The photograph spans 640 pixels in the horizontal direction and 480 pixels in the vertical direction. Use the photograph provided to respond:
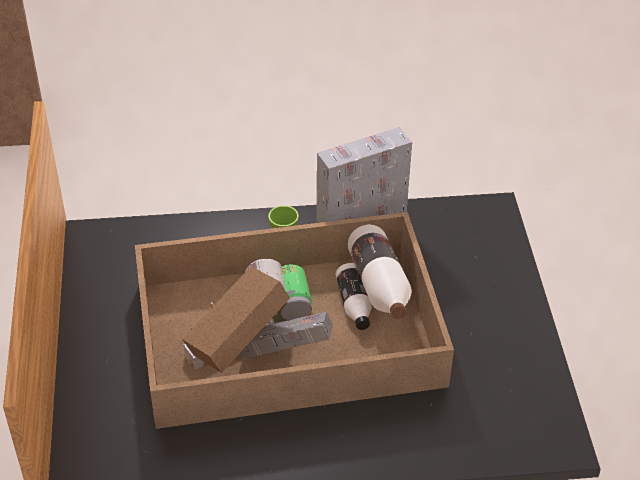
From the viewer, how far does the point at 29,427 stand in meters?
2.16

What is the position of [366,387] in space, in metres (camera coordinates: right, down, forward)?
(0.093, 0.296, 2.452)

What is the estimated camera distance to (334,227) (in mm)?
2670

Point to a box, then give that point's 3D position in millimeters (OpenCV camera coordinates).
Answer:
(289, 335), at (-62, 193, 2473)

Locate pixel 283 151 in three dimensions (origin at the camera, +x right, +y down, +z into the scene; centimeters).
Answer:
(-13.2, -31.9, 440.2)

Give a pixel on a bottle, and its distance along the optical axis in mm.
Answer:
[354,295], 2598 mm

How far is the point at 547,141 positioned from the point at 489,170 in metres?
0.28

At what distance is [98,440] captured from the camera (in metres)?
2.40

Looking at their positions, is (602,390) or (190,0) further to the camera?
(190,0)

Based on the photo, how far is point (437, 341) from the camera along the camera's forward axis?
249.9 centimetres

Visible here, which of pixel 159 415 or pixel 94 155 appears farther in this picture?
pixel 94 155

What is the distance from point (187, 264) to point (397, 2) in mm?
2693

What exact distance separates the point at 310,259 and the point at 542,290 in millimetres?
518

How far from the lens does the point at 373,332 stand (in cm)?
260.1

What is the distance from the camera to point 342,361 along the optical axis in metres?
2.39

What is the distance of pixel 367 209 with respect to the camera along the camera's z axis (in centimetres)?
270.6

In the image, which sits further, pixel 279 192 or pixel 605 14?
pixel 605 14

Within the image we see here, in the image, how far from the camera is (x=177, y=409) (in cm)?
239.1

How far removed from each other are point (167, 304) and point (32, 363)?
467 millimetres
